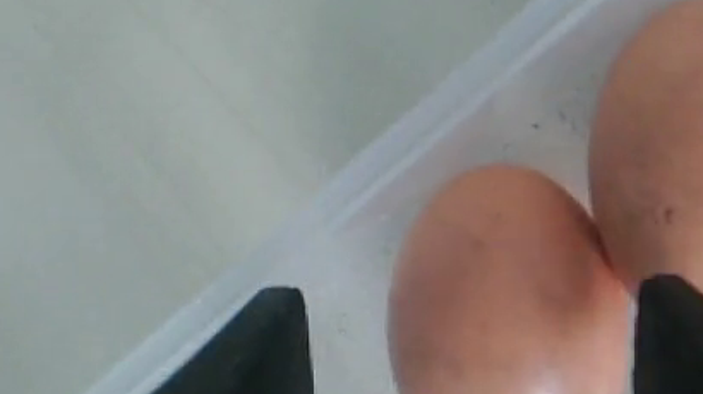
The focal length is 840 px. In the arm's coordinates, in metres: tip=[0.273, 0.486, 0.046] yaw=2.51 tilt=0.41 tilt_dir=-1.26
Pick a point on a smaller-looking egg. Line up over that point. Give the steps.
Smaller-looking egg: pixel (506, 331)
Going straight down, the gripper lands at: (495, 317)
Error right in the image ≈ 0.002 m
Error up in the image ≈ -0.001 m
Image right, in the arm's axes = (cos(yaw), sin(yaw)) = (cos(2.51), sin(2.51)) = (-0.807, 0.590)
Image up, in the arm's axes = (-sin(yaw), cos(yaw)) = (-0.590, -0.807)
Move = error right · image right + error up · image up = 0.002 · (-0.807, 0.590) + (-0.001) · (-0.590, -0.807) = (-0.001, 0.002) m
Target = tip + move = (0.273, 0.486) + (-0.001, 0.002) = (0.272, 0.488) m
Distance to move = √((-0.001)² + 0.002²) = 0.002 m
Lined up before the move (within 0.02 m)? 0.002 < 0.02, so yes
